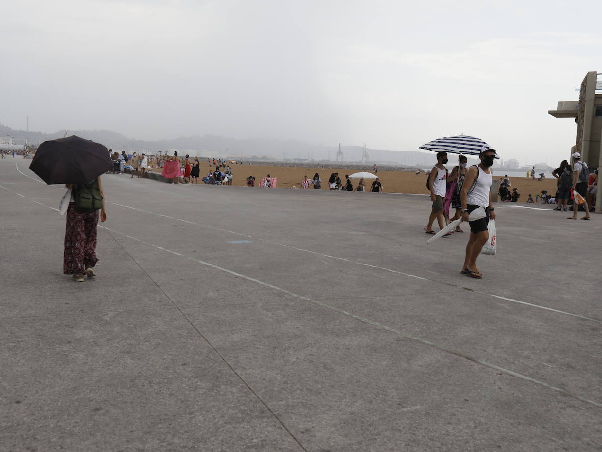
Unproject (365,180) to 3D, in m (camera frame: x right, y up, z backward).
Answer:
(6.80, 4.79, -55.97)

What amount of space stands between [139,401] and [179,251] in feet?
16.5

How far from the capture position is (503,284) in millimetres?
6853

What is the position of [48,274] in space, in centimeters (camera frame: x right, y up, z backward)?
(-311, -59, -643)

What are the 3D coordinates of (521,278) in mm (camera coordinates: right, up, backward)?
(3024, -713, -7249)

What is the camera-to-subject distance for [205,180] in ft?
105

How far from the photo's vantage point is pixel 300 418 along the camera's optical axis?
10.2 ft

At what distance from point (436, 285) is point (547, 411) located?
329 cm

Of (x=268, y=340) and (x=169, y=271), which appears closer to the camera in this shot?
(x=268, y=340)

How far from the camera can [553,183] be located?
54.5m

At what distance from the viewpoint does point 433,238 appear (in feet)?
28.4

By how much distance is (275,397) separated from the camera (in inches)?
132

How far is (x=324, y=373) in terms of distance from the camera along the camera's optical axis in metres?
3.75

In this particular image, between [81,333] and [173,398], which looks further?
[81,333]

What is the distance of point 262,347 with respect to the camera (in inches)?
166

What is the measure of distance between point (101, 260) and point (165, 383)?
430 centimetres

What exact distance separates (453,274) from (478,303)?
146cm

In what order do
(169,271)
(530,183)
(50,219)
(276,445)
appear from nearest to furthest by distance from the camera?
(276,445) < (169,271) < (50,219) < (530,183)

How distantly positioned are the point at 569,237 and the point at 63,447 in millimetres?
11090

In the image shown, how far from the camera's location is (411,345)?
4.40 meters

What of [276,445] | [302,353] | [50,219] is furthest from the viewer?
[50,219]

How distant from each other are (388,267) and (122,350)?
14.4 feet

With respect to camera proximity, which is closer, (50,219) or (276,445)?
(276,445)
